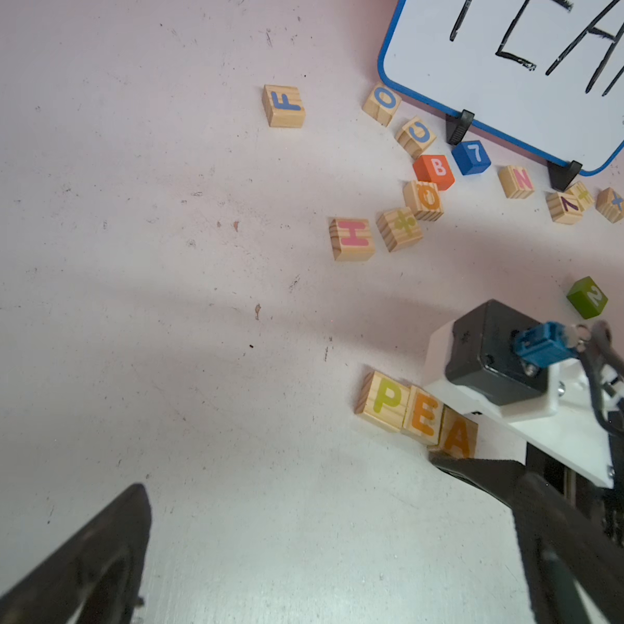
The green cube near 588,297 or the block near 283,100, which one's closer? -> The nearer one is the block.
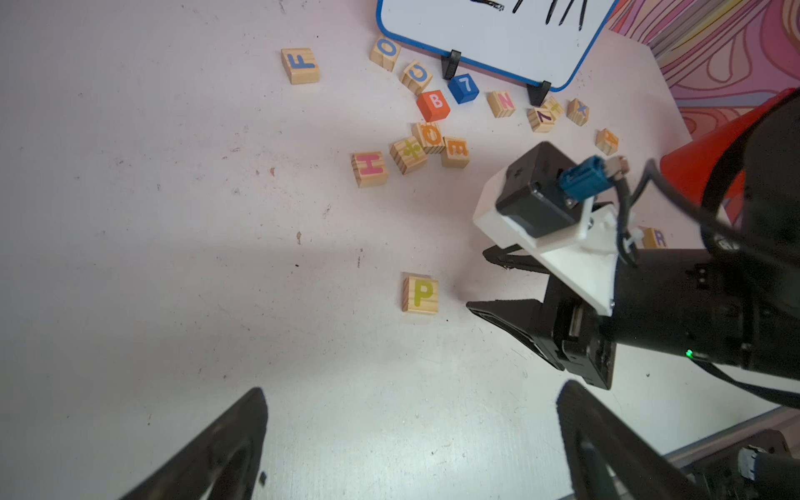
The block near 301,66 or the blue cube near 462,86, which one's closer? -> The nearer one is the block.
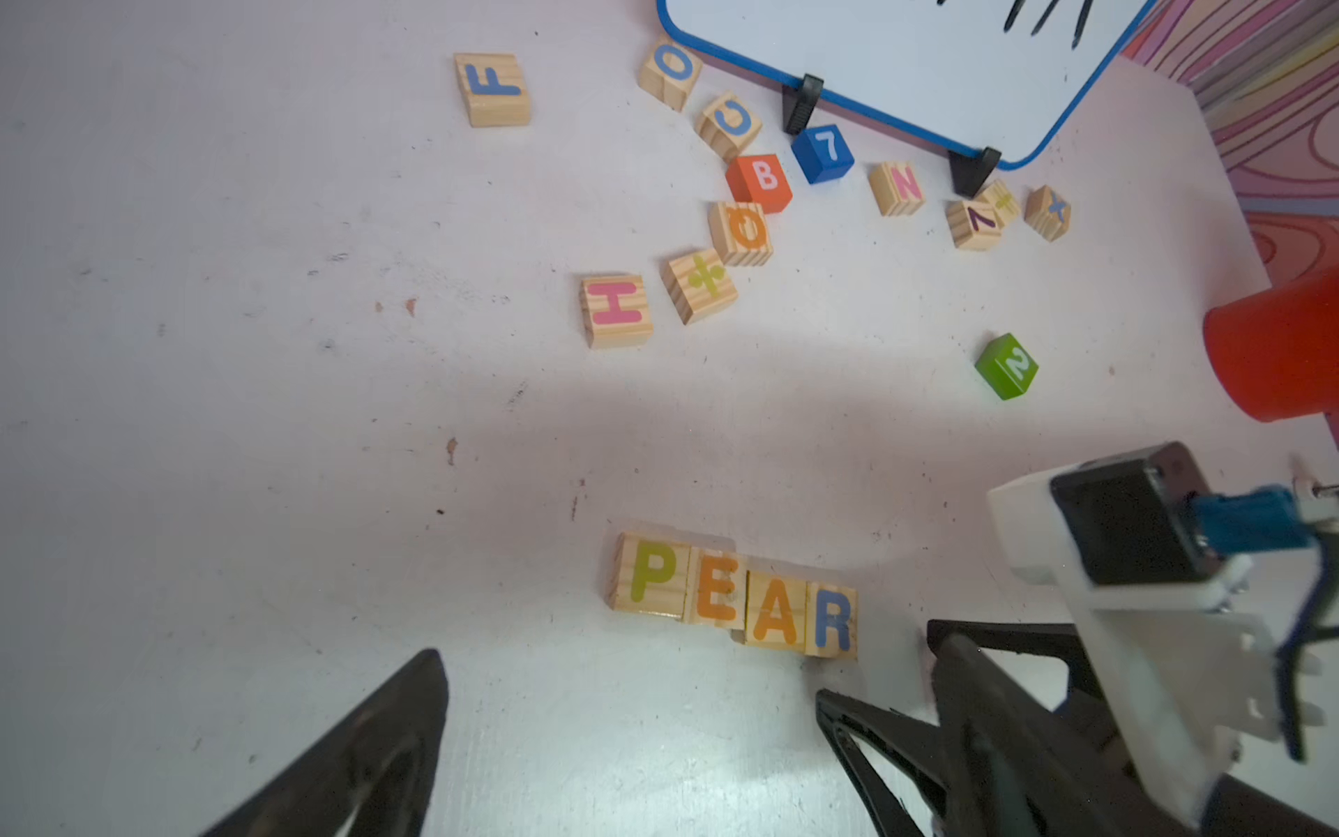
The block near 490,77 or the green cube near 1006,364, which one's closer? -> The nearer one is the block.
